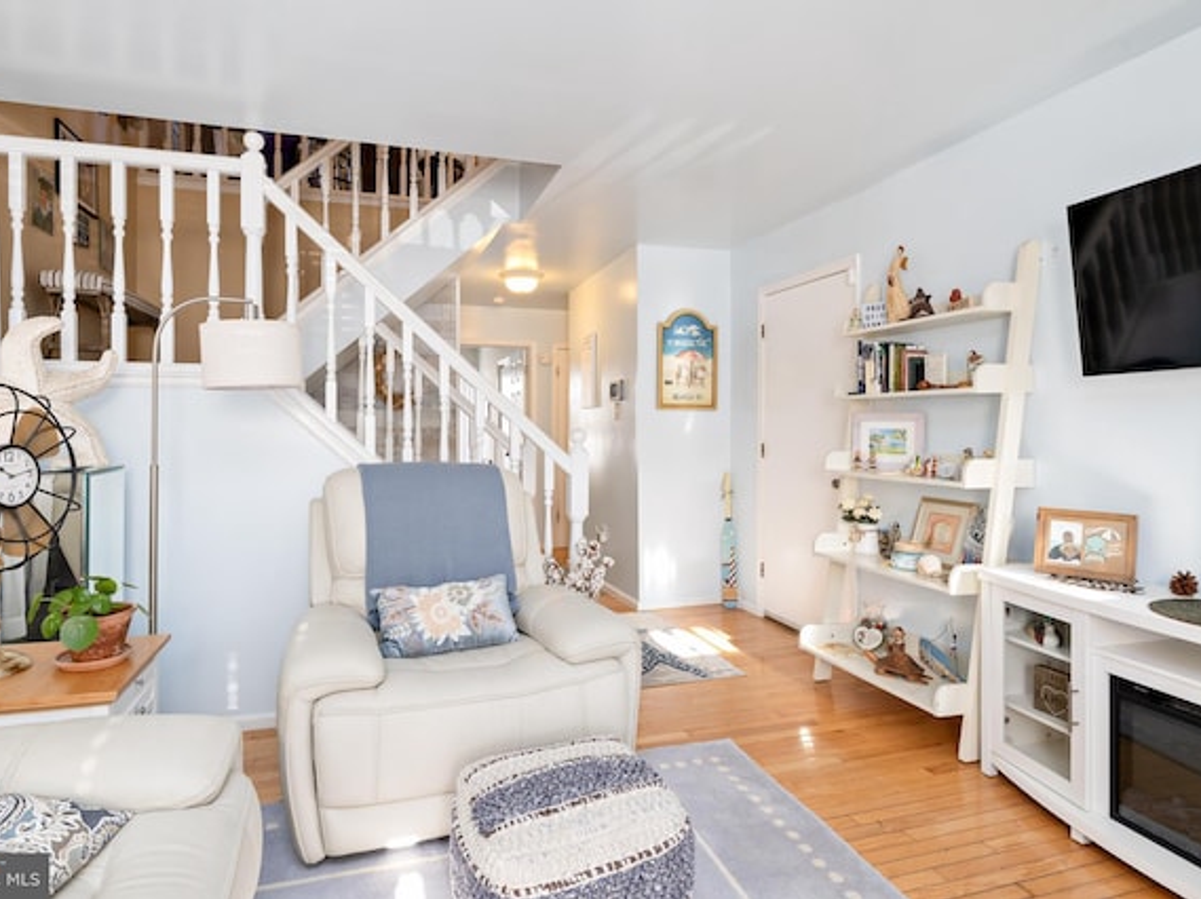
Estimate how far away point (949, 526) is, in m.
3.039
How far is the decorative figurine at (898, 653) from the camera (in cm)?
292.8
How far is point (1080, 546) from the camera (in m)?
2.337
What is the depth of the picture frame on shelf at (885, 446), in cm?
329.9
